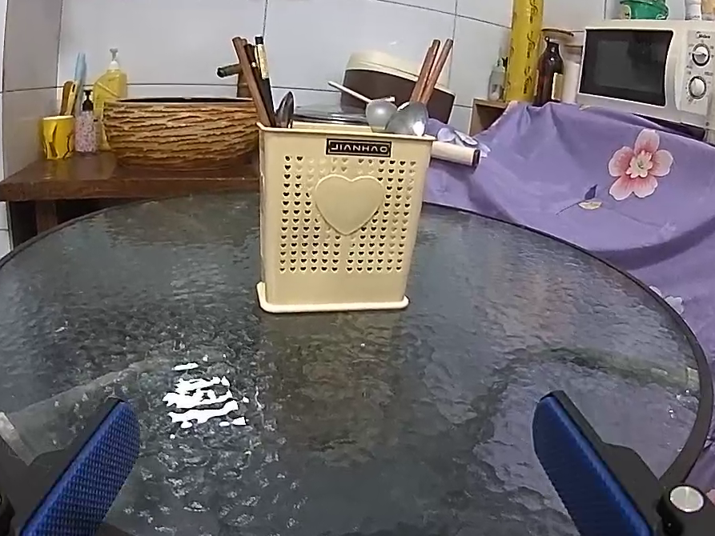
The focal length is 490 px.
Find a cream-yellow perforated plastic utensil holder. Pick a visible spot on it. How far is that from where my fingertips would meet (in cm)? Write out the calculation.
Where the fingertips would meet: pixel (337, 385), depth ≈ 13.1 cm
Cream-yellow perforated plastic utensil holder: pixel (343, 215), depth ≈ 39.7 cm
Forward = object depth - fingertip depth = 39.7 - 13.1 = 26.6 cm
Right of the fingertips ≈ 0.4 cm
Down from the fingertips ≈ -6.9 cm
Total distance = √(forward² + right² + down²) = √(26.6² + 0.4² + (-6.9)²) = 27.5 cm
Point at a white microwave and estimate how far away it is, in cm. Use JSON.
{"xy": [652, 66], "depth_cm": 90.7}
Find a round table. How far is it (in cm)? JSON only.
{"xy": [210, 526], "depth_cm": 20.0}
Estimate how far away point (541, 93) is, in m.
1.217
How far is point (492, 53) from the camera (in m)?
1.472
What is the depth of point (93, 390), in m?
0.285
